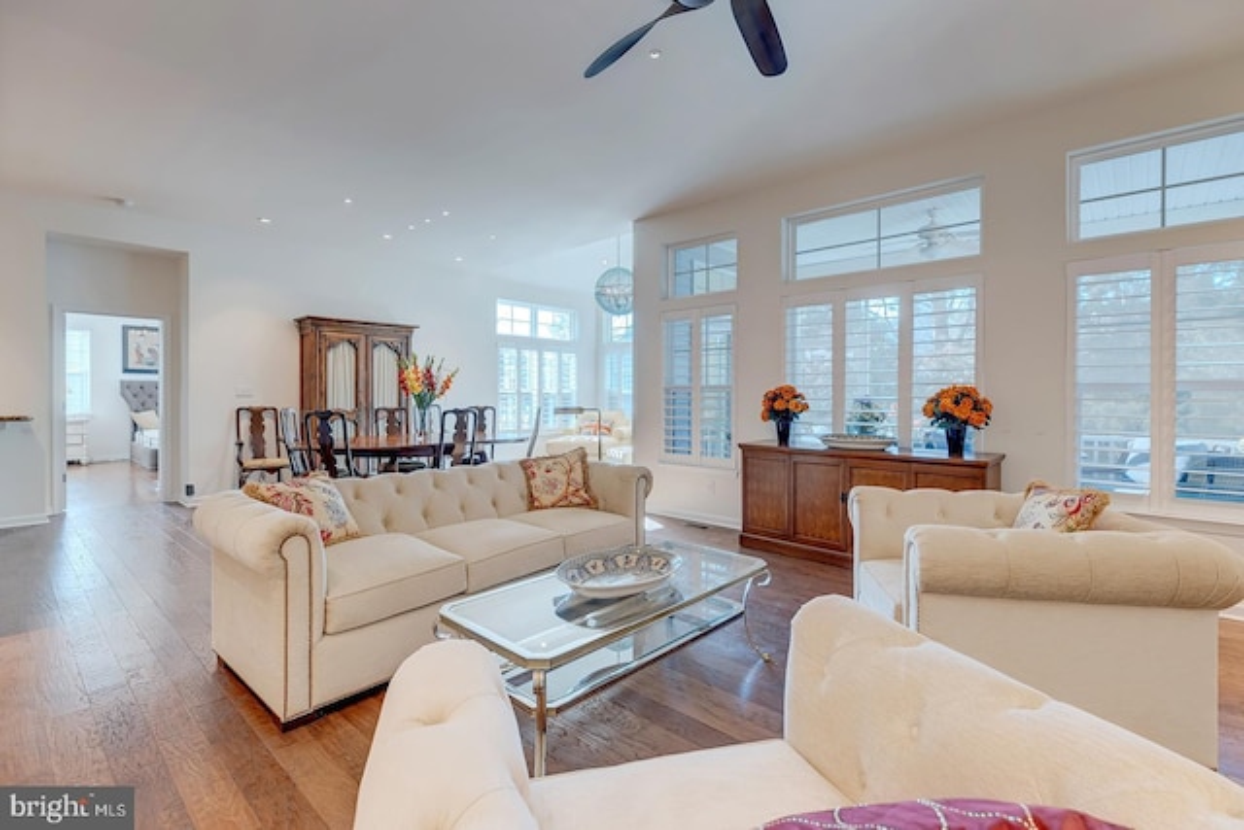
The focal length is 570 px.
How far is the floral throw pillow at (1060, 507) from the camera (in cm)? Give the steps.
Edges: (1021, 504), (1101, 515)
Physical size ≈ 30.6 cm
Size in pixels = sqrt((1101 - 1021)^2 + (515 - 504)^2) = 81 px
Depth = focal length * physical size / size in pixels = 570 * 30.6 / 81 = 215.3 cm
